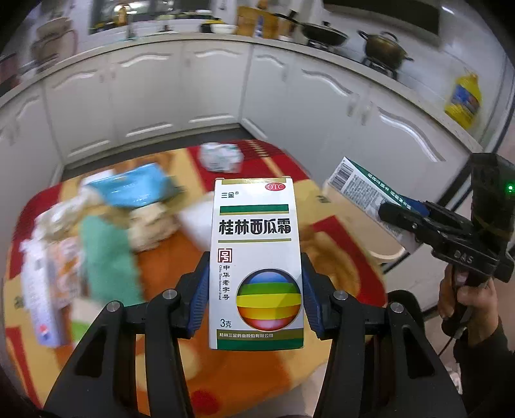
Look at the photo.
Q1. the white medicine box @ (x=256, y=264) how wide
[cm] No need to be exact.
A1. Roughly 5cm.

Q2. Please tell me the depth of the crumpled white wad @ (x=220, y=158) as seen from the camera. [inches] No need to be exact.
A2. Roughly 12in.

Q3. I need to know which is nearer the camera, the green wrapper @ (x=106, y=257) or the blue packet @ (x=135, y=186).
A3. The green wrapper.

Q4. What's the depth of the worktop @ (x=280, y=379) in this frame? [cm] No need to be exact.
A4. Roughly 14cm.

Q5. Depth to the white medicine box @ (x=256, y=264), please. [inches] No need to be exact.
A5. Roughly 4in.

